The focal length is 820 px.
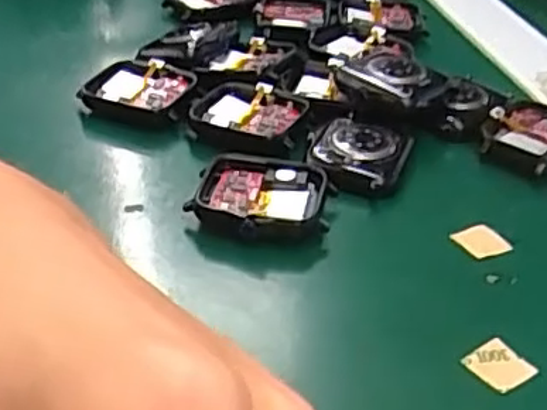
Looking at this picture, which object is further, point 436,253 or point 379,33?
point 379,33

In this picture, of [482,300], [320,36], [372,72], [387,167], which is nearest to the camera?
[482,300]

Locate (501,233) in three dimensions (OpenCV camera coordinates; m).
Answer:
(0.077, 0.010, 0.282)

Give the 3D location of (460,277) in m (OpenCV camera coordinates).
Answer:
(0.060, 0.023, 0.267)

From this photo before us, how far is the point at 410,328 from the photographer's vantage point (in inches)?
9.77

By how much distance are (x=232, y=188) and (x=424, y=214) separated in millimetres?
70

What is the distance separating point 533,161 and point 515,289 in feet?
0.236

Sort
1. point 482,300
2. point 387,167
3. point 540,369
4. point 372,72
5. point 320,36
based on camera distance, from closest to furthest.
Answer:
point 540,369 < point 482,300 < point 387,167 < point 372,72 < point 320,36

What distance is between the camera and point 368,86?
13.20 inches

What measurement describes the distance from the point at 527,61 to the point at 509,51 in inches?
0.60

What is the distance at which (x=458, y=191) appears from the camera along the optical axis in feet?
1.019

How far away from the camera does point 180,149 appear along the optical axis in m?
0.334

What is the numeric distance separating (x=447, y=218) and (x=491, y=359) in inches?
2.73

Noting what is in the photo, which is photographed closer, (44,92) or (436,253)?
(436,253)

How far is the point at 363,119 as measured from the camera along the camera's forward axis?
32.9 cm

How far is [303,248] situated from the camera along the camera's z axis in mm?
275

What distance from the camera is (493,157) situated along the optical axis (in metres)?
0.322

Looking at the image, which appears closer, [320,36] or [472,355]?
[472,355]

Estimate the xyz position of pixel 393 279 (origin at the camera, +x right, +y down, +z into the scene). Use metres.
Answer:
(0.038, 0.024, 0.266)

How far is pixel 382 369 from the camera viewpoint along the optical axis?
237 millimetres

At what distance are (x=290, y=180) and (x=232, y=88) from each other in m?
0.070

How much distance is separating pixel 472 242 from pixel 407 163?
0.159 ft

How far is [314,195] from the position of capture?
11.54 inches
